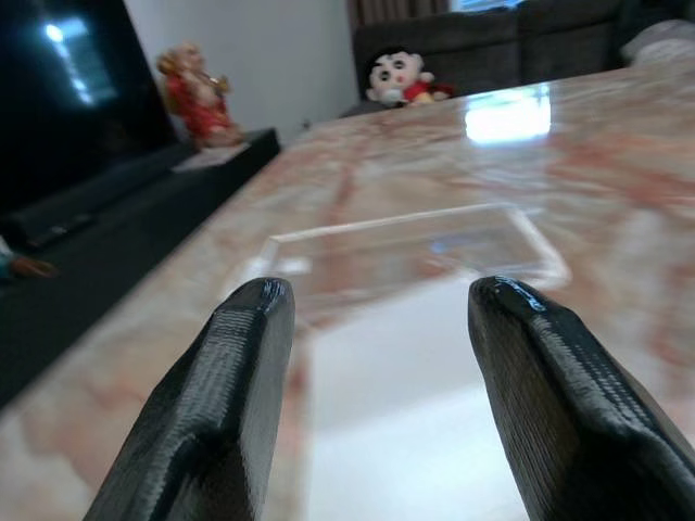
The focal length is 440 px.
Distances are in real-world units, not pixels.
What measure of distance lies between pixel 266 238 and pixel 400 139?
0.369 metres

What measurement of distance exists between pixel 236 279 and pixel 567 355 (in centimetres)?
30.8

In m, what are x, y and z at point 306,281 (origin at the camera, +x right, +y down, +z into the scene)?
(-0.031, 0.016, 0.315)

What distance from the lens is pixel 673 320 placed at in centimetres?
21.3

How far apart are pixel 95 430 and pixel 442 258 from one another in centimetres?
22.8

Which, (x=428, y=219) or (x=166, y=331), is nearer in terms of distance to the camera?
(x=166, y=331)

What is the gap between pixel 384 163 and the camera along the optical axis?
0.579 metres

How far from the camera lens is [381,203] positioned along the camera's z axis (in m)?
0.435

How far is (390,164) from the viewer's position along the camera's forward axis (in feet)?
1.858

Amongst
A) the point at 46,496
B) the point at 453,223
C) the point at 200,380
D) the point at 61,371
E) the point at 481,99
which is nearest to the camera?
the point at 200,380

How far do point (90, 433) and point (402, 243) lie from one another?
0.749ft

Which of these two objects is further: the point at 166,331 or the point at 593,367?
the point at 166,331

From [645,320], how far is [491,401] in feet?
0.552

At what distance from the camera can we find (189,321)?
1.007 ft

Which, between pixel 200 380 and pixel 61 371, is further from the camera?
pixel 61 371

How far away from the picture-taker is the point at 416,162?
0.553 meters

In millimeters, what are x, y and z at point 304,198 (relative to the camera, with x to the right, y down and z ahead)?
(-52, -71, 509)

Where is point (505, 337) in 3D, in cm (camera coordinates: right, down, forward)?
(2.8, 1.4, 8.1)

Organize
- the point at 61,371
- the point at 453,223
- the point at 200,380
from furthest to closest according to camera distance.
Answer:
the point at 453,223
the point at 61,371
the point at 200,380

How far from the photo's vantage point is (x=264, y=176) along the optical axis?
0.652m

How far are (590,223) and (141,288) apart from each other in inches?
14.09

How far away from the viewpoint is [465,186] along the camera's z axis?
434mm

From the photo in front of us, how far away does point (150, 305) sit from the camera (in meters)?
0.343
